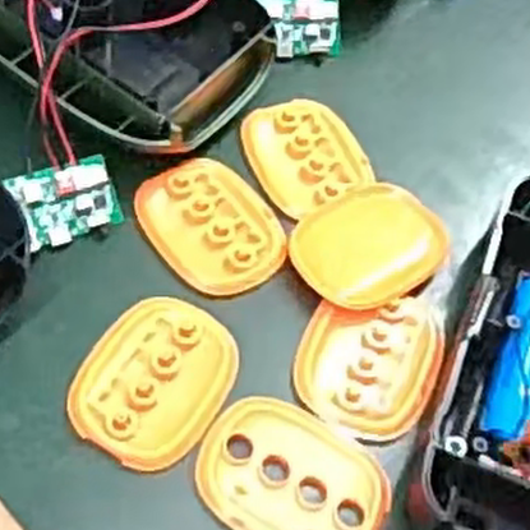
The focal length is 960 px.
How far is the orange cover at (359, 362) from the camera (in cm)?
35.1
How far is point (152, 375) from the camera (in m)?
0.337
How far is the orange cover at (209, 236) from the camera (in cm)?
38.4
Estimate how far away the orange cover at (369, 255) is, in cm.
37.9
